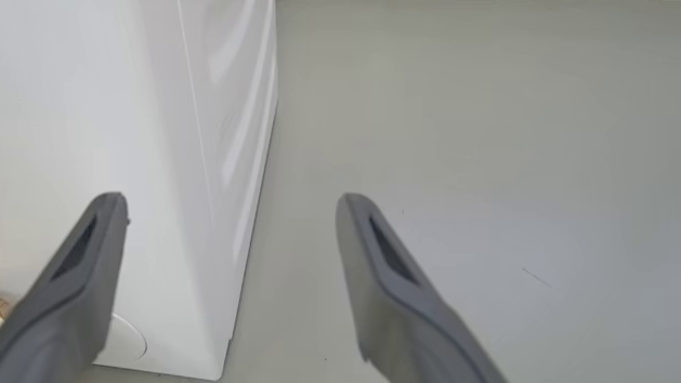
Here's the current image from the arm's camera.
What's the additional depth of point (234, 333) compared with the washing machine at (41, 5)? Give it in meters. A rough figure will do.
Something like 0.30 m.
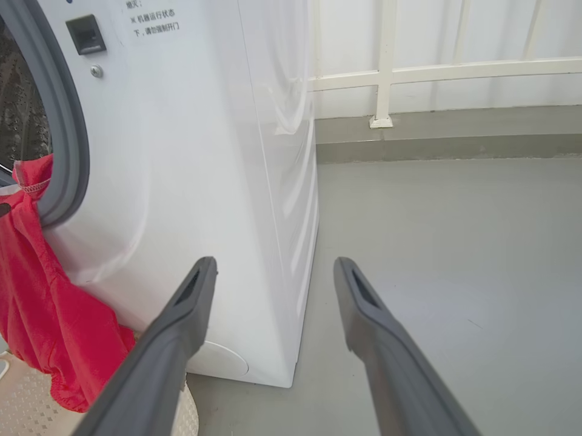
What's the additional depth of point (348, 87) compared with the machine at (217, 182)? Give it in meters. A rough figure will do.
Something like 0.83 m.
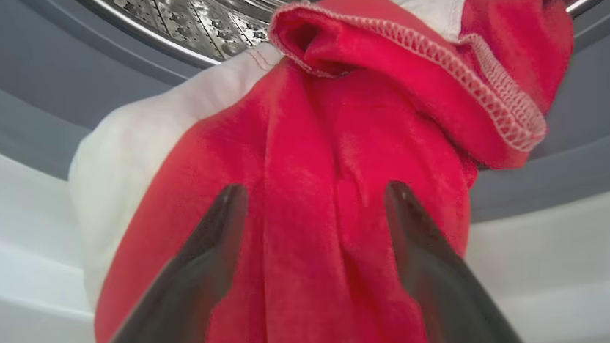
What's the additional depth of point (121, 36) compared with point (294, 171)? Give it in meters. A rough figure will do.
Something like 0.05 m.
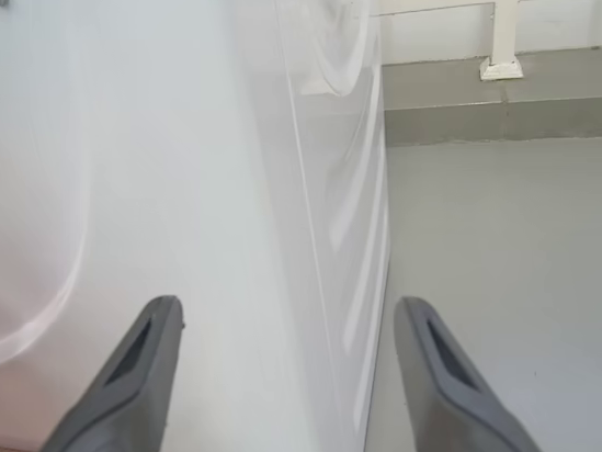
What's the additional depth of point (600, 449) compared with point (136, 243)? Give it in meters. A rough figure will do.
Something like 0.24 m.
